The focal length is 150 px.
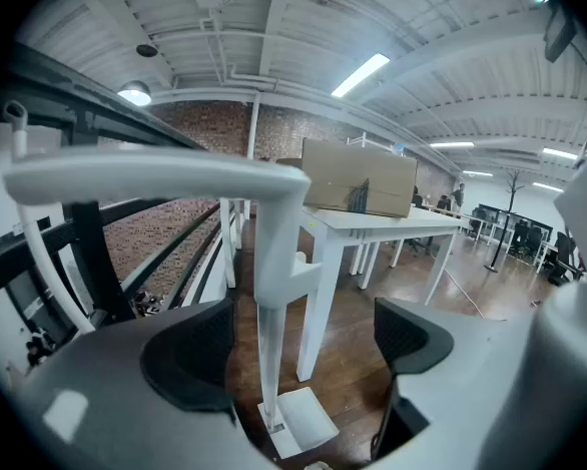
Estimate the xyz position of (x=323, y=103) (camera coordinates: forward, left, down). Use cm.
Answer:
(249.3, -57.7, -271.5)

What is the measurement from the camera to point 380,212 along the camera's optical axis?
0.291m

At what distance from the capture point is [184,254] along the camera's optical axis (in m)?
2.705

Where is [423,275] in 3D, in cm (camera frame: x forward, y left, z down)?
(147.5, -159.6, 50.5)

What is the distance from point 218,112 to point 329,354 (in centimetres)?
363.2

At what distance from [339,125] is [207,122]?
2669 millimetres

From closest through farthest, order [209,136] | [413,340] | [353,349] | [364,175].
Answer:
[413,340] → [364,175] → [353,349] → [209,136]

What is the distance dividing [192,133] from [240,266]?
259.3 cm

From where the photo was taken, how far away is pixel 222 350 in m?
0.086

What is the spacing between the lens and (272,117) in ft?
8.102

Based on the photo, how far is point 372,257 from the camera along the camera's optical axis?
118.3 centimetres

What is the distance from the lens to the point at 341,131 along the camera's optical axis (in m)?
2.869

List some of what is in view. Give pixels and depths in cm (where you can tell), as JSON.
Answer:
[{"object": "white crossbar", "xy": [151, 176]}, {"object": "floor", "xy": [356, 379]}, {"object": "cardboard box", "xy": [360, 182], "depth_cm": 27.6}, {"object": "white worktop", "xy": [381, 222], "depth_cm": 29.0}, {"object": "dustpan", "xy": [303, 423]}]

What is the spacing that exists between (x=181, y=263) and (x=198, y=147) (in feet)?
9.801

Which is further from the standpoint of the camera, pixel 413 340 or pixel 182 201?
pixel 182 201

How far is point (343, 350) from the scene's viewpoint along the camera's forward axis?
0.735m

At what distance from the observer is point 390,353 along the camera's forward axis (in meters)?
0.078

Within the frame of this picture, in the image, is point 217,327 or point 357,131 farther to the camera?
point 357,131
